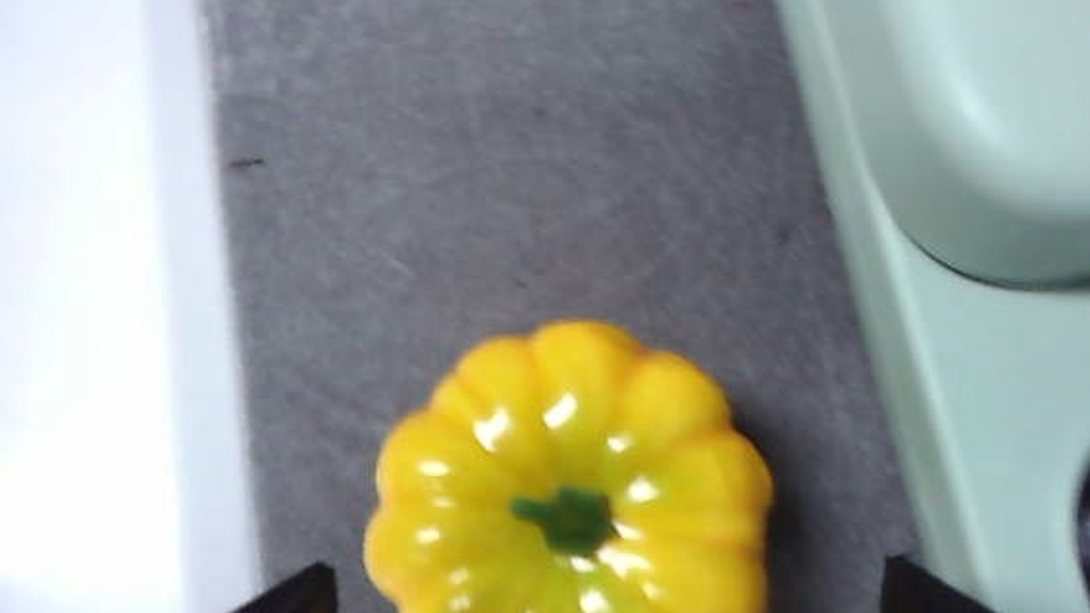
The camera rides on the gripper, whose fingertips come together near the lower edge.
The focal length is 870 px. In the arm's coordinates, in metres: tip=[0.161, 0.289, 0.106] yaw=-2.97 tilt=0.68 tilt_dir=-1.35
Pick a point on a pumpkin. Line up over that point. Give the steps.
Pumpkin: at (569, 529)
Where the gripper would land: (618, 603)
Gap right in the picture: about -0.009 m
Gap up in the picture: about 0.013 m
Picture right, in the arm's axes = (cos(yaw), sin(yaw)) = (cos(-2.97), sin(-2.97)) = (-0.985, -0.171)
Picture up, in the arm's axes = (-sin(yaw), cos(yaw)) = (0.171, -0.985)
Move = gap right * picture right + gap up * picture up = -0.009 * (-0.985, -0.171) + 0.013 * (0.171, -0.985) = (0.011, -0.011) m
Goal = tip + move = (0.161, 0.289) + (0.011, -0.011) = (0.172, 0.278) m
Length of the move = sqrt(0.011^2 + (-0.011)^2) = 0.016 m
Lined up to begin with (within 0.02 m)? 0.016 < 0.02, so yes
